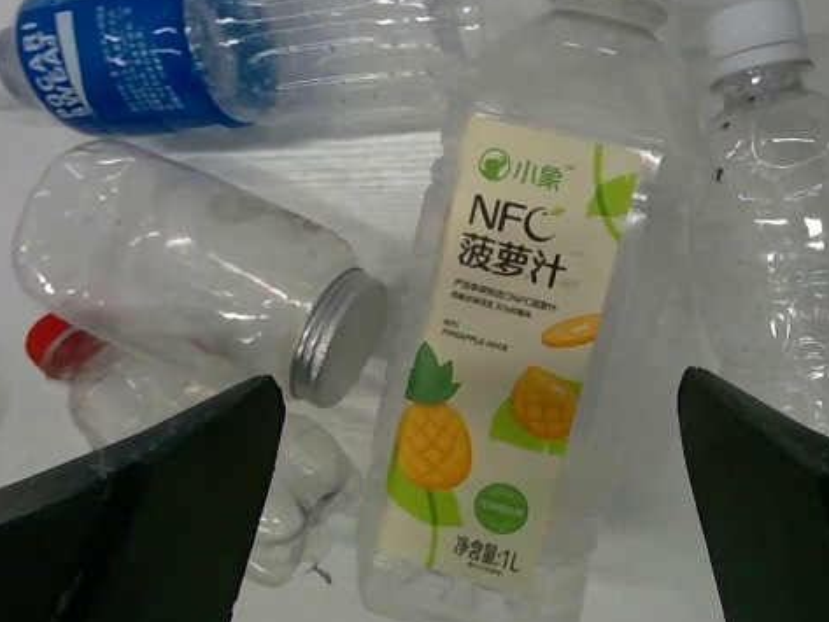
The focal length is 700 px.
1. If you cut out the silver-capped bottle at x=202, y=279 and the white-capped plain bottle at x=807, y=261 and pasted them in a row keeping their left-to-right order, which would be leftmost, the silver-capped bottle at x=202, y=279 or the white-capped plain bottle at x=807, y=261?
the silver-capped bottle
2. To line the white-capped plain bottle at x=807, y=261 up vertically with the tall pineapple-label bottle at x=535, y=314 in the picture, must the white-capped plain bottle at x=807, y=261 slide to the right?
no
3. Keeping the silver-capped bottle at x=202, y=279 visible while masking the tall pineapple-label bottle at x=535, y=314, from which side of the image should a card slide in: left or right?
right
